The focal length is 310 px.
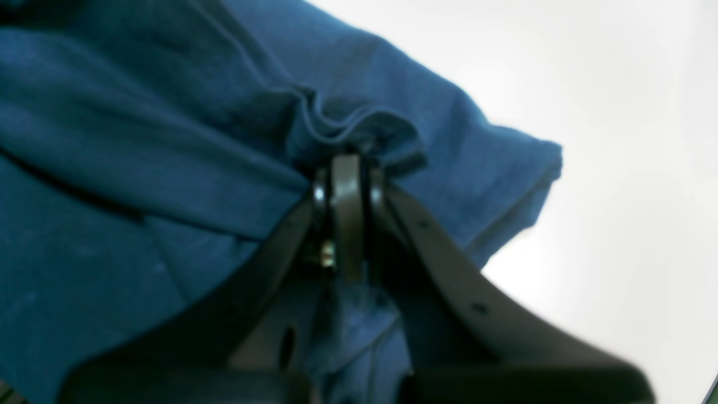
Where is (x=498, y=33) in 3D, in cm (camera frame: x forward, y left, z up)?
(12.4, -5.6, 6.8)

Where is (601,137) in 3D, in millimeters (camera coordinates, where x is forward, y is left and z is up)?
(134, -106, 28)

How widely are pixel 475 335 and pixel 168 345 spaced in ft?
0.16

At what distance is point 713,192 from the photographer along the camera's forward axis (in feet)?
0.48

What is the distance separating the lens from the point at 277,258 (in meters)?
0.07

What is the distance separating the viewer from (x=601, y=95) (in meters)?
0.13

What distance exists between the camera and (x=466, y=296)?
5.9 cm

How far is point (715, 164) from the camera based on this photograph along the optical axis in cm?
14.6

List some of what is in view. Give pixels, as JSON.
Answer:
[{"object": "t-shirt", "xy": [139, 140]}]

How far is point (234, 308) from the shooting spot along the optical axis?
5.6 cm

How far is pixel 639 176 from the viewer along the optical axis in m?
0.14

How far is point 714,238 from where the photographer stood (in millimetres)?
150
